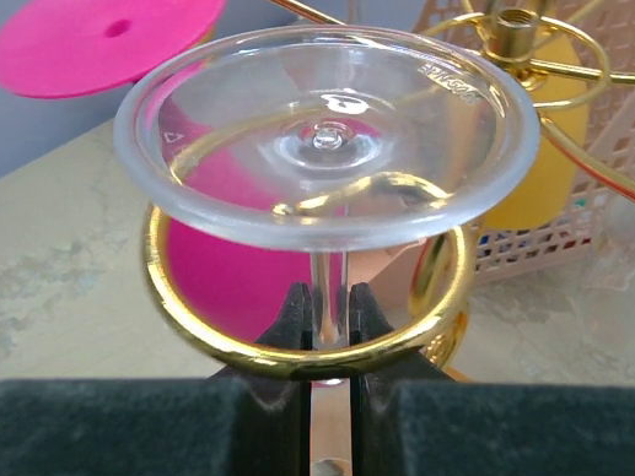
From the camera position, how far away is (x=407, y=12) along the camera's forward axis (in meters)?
0.740

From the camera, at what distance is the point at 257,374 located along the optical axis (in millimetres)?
81

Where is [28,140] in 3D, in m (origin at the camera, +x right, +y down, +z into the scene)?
(-0.387, -0.131, 0.659)

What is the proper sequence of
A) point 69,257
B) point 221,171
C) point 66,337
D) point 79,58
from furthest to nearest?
point 69,257 → point 66,337 → point 79,58 → point 221,171

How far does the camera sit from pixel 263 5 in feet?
2.730

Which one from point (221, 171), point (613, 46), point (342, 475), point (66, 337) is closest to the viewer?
point (221, 171)

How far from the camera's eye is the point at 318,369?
8.3cm

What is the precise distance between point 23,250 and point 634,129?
0.597 m

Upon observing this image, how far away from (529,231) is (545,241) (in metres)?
0.034

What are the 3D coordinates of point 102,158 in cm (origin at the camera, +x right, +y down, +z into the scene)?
(-27.5, -10.2, 62.8)

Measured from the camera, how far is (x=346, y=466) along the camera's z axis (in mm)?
357

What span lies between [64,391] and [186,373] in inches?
16.42

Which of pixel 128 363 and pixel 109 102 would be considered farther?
pixel 109 102

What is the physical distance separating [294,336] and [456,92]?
2.59 inches

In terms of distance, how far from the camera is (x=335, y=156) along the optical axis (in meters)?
0.104

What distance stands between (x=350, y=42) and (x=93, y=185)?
55.0cm

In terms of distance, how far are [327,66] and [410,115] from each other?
0.087 ft

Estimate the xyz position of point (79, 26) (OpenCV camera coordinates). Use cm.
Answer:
(-7.5, -6.6, 15.4)

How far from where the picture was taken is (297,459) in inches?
2.74

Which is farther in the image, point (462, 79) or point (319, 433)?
point (319, 433)

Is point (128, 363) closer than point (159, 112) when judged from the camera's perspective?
No

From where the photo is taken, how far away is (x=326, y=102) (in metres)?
0.113

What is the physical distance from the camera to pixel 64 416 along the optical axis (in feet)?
0.111
